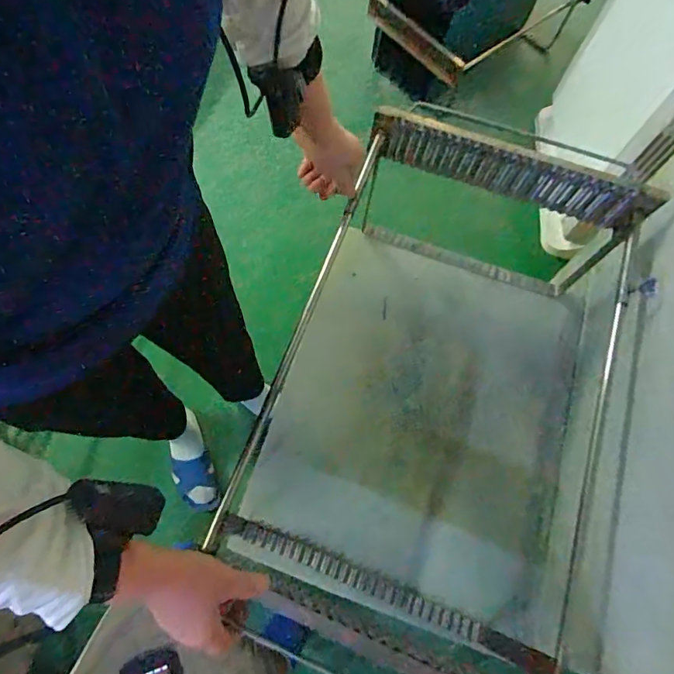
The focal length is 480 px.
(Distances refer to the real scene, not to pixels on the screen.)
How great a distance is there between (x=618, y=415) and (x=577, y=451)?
0.438 ft

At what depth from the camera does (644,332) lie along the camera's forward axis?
691 mm

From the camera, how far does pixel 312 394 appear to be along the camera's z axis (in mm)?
813

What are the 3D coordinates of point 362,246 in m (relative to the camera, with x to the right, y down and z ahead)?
(0.039, -0.164, 0.899)

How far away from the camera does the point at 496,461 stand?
2.658 feet

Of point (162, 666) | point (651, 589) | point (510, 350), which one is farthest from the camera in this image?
point (510, 350)

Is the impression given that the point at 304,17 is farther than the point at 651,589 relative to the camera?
No

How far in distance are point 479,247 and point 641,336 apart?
804 millimetres

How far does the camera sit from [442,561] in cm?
73.2

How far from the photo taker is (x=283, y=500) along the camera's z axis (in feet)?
2.387

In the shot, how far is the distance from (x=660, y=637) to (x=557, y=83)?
1.723 meters

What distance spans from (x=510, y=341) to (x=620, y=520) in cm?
33.8

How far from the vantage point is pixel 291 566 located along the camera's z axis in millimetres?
689

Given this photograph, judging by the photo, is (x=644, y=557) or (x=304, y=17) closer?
(x=304, y=17)

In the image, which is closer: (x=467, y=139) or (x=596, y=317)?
(x=467, y=139)

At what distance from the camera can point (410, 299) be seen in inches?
34.71

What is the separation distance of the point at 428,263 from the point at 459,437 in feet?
1.020

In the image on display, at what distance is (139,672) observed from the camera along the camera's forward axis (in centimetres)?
67.6

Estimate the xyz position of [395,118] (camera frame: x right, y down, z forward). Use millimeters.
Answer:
(81, -325, 740)

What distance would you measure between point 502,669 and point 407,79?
1706 millimetres

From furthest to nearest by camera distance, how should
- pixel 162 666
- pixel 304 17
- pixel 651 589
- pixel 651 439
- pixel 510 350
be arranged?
pixel 510 350 > pixel 162 666 > pixel 651 439 > pixel 651 589 > pixel 304 17

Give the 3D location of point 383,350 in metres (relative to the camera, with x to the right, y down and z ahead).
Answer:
(0.073, 0.024, 0.856)

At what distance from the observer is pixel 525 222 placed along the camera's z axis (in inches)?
60.08
